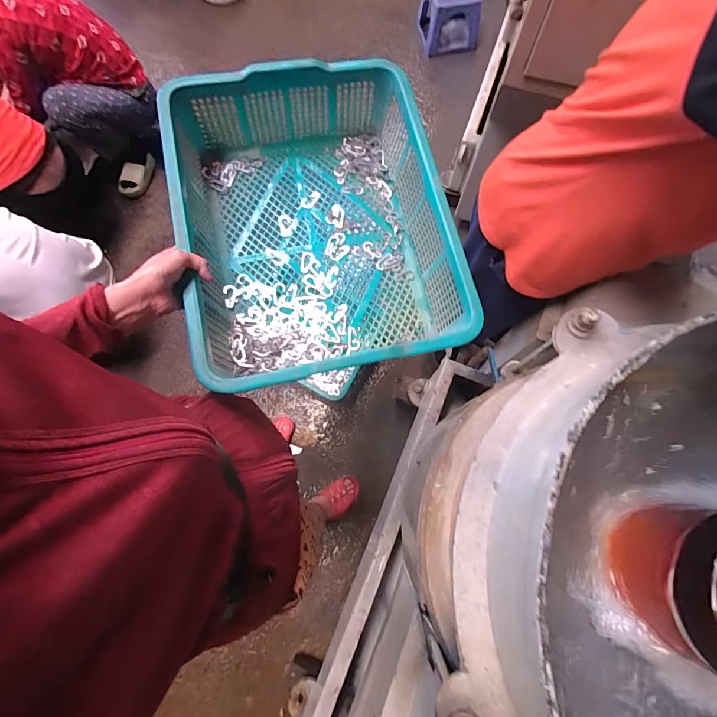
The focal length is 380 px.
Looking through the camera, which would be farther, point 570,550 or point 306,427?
point 306,427

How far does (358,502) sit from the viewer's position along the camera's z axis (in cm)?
133.3

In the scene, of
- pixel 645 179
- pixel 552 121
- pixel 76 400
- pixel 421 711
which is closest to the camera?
pixel 76 400

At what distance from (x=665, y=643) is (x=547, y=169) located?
0.57 meters

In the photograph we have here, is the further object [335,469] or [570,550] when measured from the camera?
[335,469]

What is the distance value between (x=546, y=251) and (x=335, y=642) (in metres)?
1.20

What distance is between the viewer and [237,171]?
656 millimetres

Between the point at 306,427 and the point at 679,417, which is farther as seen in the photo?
the point at 306,427

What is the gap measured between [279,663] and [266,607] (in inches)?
38.40

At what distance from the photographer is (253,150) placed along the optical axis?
0.67m

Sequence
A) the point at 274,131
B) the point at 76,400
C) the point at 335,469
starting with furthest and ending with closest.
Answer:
the point at 335,469
the point at 274,131
the point at 76,400

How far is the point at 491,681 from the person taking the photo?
1.138 feet

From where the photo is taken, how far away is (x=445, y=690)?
0.35m

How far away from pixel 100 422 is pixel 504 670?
1.311 feet

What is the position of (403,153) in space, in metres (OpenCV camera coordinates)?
(0.078, -0.354, 0.653)

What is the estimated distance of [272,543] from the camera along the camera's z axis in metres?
0.44

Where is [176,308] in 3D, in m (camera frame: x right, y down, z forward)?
(-0.230, -0.064, 0.478)

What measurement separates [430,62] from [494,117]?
131.6 centimetres

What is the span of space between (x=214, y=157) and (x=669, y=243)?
71.0 centimetres

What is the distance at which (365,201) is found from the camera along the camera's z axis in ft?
2.19

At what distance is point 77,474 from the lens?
21.7 centimetres

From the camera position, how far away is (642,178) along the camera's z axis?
435 millimetres

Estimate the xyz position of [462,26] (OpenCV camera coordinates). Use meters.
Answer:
(0.526, -1.682, 1.916)
